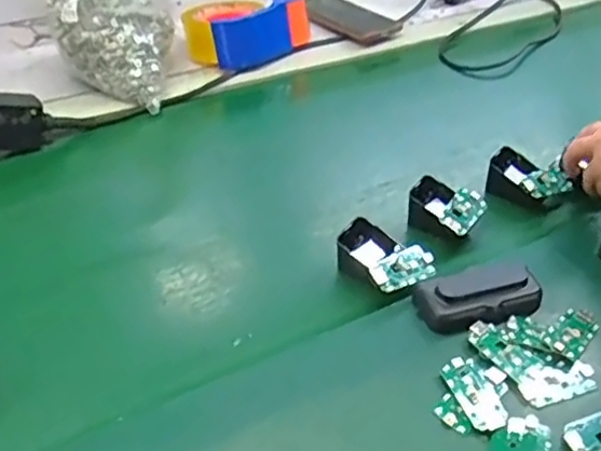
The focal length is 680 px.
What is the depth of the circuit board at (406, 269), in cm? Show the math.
Edge pixels: (374, 282), (433, 256)
True span ≈ 5.5 cm
Span in pixels = √((433 − 374)² + (282 − 256)²) = 64 px
Depth = focal length × true span / span in pixels = 680 × 5.5 / 64 = 58.4 cm
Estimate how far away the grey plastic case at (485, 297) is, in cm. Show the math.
Edge pixels: (417, 313), (539, 283)
True span ≈ 10.6 cm
Span in pixels = √((539 − 417)² + (313 − 283)²) = 126 px
Depth = focal length × true span / span in pixels = 680 × 10.6 / 126 = 57.2 cm
